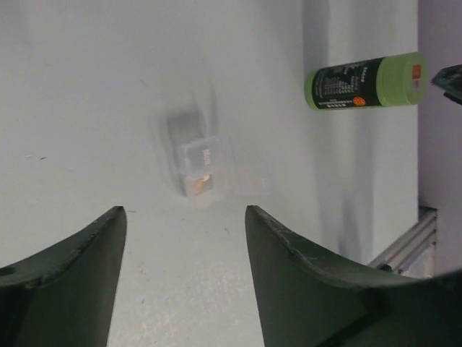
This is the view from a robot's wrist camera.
the black label @ (344, 90) along-axis offset from the fingertips = 20 centimetres
gripper approach distance the green cylindrical bottle @ (380, 82) = 18 centimetres
the black label @ (344, 90) L/R of the jaws = right
the green cylindrical bottle @ (380, 82) offset from gripper (L/R) = right: 19 centimetres
